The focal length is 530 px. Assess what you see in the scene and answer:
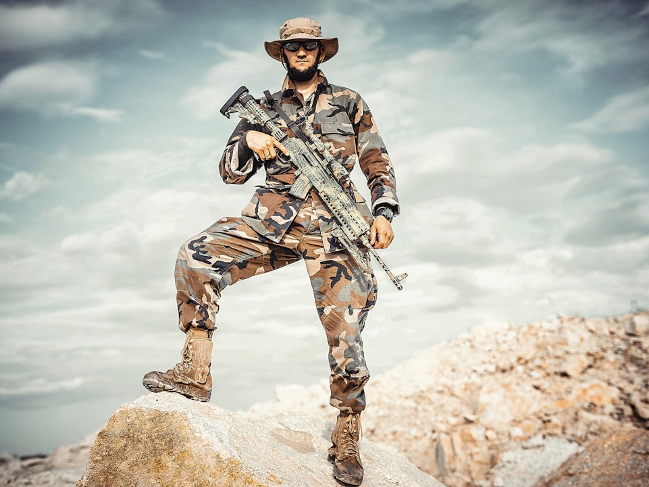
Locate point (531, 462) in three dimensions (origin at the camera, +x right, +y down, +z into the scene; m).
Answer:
(2.58, 2.73, 6.60)

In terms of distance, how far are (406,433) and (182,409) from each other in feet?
18.3

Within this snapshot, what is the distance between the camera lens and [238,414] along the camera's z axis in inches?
163

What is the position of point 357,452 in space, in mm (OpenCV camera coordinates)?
(251, 1593, 4038)

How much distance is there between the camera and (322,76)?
4.37 meters

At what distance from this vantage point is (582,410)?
277 inches

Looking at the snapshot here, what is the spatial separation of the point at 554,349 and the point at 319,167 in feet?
20.4

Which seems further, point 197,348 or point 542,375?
point 542,375

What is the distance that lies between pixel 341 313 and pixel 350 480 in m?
1.22

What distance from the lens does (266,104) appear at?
4.32 m

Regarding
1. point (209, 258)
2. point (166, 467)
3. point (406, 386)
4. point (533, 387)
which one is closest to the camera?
point (166, 467)

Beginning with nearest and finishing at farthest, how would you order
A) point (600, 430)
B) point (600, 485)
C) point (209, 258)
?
point (209, 258), point (600, 485), point (600, 430)

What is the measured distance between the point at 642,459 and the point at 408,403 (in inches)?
157

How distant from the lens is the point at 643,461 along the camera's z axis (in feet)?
17.6

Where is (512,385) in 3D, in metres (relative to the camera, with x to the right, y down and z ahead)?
(2.84, 2.14, 8.00)

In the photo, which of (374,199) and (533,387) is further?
(533,387)

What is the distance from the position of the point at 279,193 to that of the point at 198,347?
4.24ft

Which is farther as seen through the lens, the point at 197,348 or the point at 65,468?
the point at 65,468

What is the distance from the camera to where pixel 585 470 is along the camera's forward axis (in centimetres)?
583

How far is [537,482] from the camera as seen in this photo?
20.7ft

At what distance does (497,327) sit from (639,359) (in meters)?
2.79

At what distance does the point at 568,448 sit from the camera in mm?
6535

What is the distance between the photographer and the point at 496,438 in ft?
23.4
